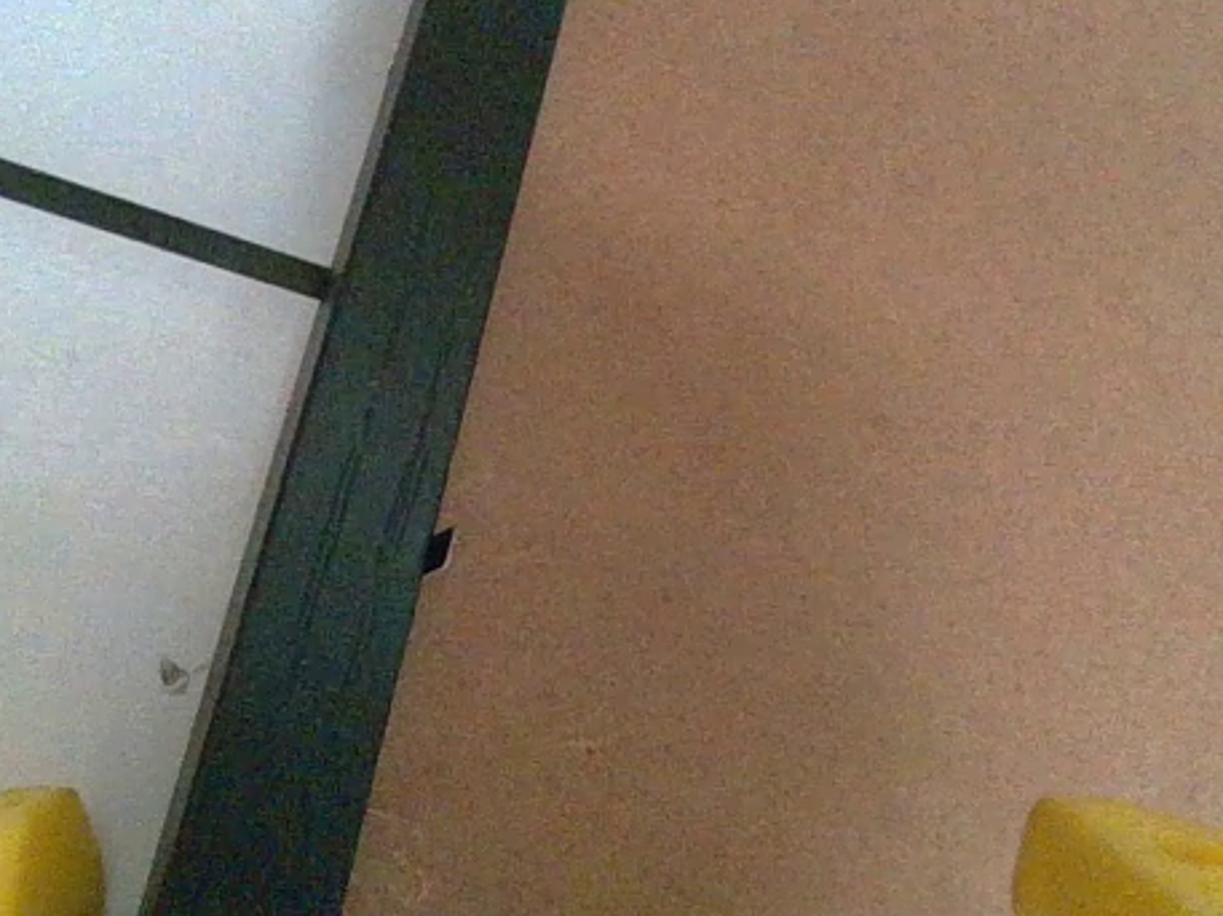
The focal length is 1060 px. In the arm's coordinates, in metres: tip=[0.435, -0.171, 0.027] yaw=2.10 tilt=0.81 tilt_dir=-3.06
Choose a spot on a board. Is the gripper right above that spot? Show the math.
Board: at (919, 349)
Spot straight below the gripper: (498, 834)
Gap right in the picture ≈ 0.062 m
Gap up in the picture ≈ 0.061 m
Picture right, in the arm's axes = (cos(yaw), sin(yaw)) = (cos(2.10), sin(2.10)) = (-0.505, 0.863)
Picture up, in the arm's axes = (-sin(yaw), cos(yaw)) = (-0.863, -0.505)
Move = gap right × picture right + gap up × picture up = 0.062 × (-0.505, 0.863) + 0.061 × (-0.863, -0.505) = (-0.084, 0.023) m
New position = tip + move = (0.435, -0.171) + (-0.084, 0.023) = (0.351, -0.148) m
Distance to move = √((-0.084)² + 0.023²) = 0.087 m
Lined up (within 0.02 m)? 0.087 ≥ 0.02, so no
